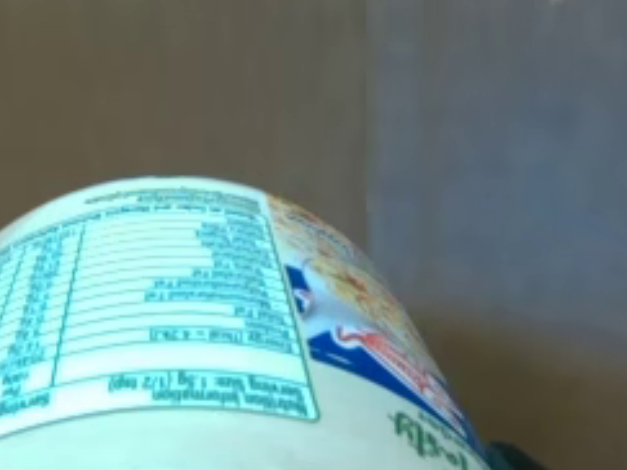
Camera distance of point (277, 223)? Tell me briefly. Answer: The depth is 9.8 cm.
Is it more than 9.2 cm from the camera to point (148, 360)? True or false? Answer: false
What distance separates point (509, 272) from the camera? Tell me briefly. Answer: Approximately 23.3 cm.
